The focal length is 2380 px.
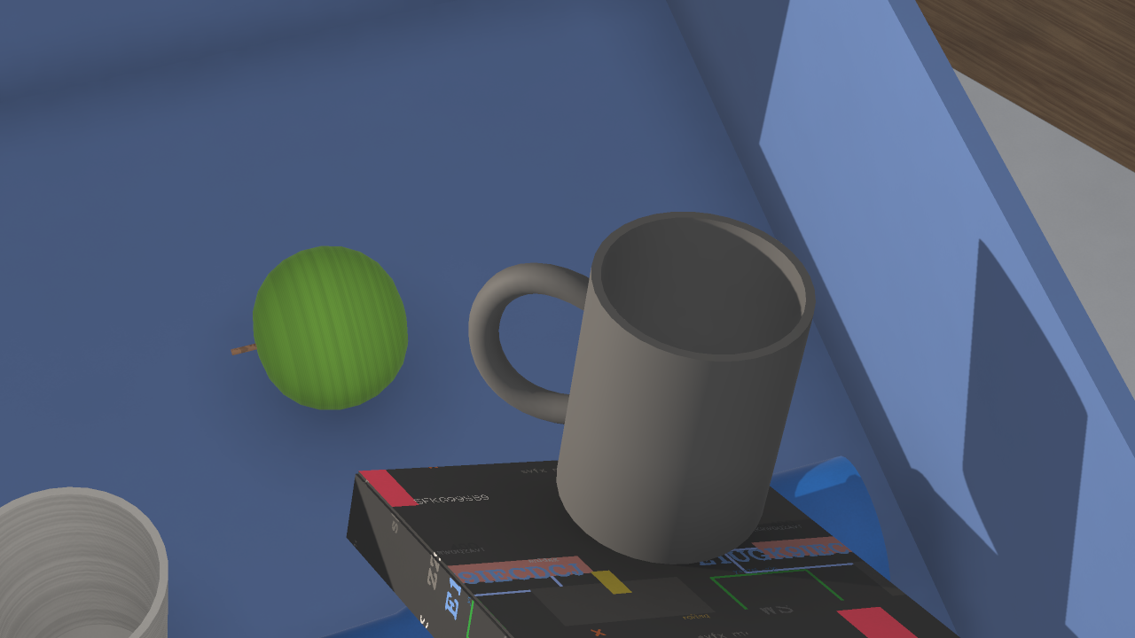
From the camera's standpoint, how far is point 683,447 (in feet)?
2.38

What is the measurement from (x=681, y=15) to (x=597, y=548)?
392mm

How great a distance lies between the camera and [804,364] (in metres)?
0.98

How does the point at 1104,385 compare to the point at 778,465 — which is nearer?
the point at 1104,385

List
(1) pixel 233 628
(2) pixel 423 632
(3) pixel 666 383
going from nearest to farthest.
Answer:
(3) pixel 666 383 < (2) pixel 423 632 < (1) pixel 233 628

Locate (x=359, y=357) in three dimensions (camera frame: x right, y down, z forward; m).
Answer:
(-0.081, 0.015, 0.929)

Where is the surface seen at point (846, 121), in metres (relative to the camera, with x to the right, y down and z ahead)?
(0.104, -0.073, 0.886)

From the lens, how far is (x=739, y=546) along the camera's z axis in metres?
0.78

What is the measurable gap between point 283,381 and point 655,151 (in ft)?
0.70

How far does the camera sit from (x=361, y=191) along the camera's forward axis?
104.3 cm

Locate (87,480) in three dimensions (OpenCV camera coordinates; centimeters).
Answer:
(-19.2, 6.5, 95.3)

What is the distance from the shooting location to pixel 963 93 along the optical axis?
0.78m

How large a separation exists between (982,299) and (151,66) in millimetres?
457

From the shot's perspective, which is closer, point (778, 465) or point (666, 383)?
point (666, 383)

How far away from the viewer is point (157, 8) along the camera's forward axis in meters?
1.06

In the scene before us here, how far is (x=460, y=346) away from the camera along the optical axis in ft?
3.25

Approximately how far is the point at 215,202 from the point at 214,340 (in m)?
0.08

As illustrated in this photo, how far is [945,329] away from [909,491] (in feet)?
0.36

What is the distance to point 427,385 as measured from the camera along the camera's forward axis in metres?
0.98

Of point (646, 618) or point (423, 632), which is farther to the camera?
point (423, 632)

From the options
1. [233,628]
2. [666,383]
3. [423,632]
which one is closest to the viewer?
[666,383]

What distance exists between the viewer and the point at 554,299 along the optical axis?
100.5 cm

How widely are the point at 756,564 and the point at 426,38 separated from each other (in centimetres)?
40.8
